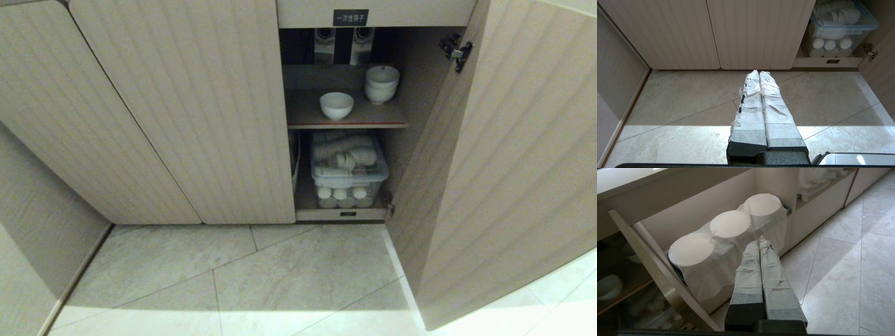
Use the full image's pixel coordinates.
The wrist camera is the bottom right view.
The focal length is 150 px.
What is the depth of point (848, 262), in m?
1.236
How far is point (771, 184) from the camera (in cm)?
106.6
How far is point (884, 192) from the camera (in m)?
1.831
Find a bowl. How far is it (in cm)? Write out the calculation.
Position in the image: (608, 286)
Edge pixels: (610, 275), (610, 300)
Span in the image = 300 - 275 = 25 px
Physical span ≈ 11.7 cm
Depth = focal length · physical span / span in the image = 150 · 11.7 / 25 = 70.2 cm
